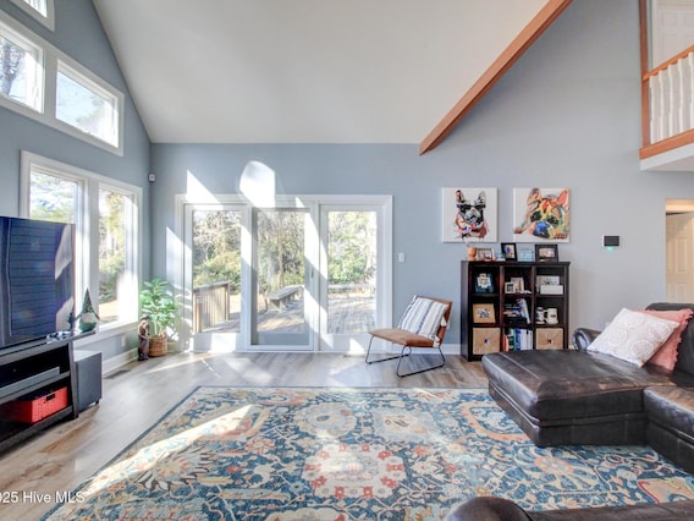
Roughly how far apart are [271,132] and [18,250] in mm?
2797

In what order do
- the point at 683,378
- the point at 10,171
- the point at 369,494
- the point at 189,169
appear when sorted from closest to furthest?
1. the point at 369,494
2. the point at 683,378
3. the point at 10,171
4. the point at 189,169

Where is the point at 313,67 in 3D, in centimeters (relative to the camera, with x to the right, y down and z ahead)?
(-37, -219, 375)

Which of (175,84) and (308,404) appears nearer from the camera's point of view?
(308,404)

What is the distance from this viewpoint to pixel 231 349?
4.43 m

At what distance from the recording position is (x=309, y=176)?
172 inches

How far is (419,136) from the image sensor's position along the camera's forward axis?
419cm

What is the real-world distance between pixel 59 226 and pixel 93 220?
886 millimetres

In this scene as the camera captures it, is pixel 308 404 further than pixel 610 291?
No

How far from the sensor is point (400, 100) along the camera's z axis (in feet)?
12.9

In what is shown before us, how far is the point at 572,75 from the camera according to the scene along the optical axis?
4068mm

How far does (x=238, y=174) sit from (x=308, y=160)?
0.94 metres

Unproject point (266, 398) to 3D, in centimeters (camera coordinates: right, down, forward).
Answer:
(-70, 122, 294)

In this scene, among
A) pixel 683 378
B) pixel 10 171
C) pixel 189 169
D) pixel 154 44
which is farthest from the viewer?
pixel 189 169

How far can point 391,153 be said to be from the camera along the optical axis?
4.29m

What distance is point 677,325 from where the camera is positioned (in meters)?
2.31

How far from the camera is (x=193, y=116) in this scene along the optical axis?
4229mm

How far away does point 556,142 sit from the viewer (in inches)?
163

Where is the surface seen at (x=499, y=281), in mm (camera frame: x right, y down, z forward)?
(1922, 269, 4013)

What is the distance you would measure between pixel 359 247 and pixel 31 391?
10.7 feet

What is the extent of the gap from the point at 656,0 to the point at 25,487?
7.72m

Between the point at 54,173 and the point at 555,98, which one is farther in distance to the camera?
the point at 555,98

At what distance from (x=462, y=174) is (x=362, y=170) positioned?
1.31 meters
